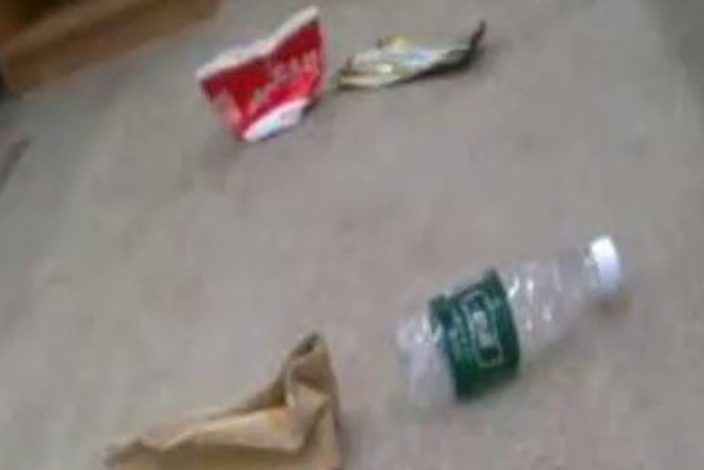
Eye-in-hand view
Query: Could a parallel gripper set to 3 cm close around the green label? Write 1 for yes and 0 for no.
Result: 0
